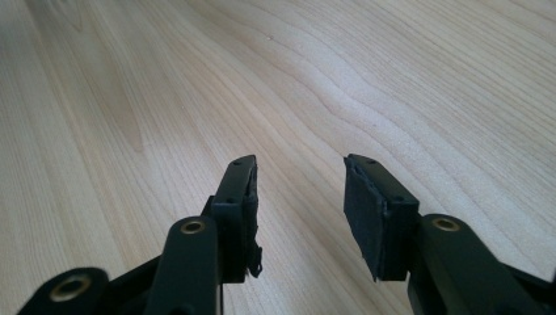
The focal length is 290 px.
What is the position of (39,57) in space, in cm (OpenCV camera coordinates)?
(-20.1, -8.5, 24.0)

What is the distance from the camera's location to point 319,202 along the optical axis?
0.482 ft

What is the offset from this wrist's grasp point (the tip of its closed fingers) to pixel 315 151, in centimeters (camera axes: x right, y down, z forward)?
(1.2, -1.0, 4.4)

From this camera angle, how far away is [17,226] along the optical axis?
186 mm

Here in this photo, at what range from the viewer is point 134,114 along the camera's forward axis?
7.64 inches

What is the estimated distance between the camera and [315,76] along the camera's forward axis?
6.78 inches

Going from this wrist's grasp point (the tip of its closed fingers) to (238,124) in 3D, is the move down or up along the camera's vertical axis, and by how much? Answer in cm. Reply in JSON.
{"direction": "up", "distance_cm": 2.7}

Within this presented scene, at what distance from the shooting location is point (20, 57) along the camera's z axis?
24.6 centimetres

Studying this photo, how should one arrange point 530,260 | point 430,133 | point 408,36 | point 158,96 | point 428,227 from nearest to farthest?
point 428,227 < point 530,260 < point 430,133 < point 408,36 < point 158,96

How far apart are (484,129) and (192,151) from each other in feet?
0.521

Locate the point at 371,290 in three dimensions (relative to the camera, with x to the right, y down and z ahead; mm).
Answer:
(43, 61, 129)

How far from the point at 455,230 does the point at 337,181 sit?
84mm

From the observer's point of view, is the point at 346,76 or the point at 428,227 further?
the point at 346,76

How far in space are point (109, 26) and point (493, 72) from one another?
27.2 centimetres

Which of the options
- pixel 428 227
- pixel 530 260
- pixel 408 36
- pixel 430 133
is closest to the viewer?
pixel 428 227

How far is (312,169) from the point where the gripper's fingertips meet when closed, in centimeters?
4.2

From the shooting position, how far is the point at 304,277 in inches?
5.38

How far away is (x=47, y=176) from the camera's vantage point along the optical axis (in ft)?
0.638

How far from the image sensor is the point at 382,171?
3.38 inches

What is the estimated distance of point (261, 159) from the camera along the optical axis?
16.2cm

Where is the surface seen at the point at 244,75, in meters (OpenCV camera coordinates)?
(-0.021, -0.053, 0.184)

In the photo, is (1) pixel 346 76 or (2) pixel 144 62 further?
(2) pixel 144 62

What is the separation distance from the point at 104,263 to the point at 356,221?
149 mm

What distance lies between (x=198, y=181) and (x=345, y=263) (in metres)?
0.092

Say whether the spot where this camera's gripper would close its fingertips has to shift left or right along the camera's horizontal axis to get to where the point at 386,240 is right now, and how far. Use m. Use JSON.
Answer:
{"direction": "right", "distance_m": 0.019}

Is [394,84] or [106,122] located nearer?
[394,84]

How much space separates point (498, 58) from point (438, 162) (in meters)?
0.068
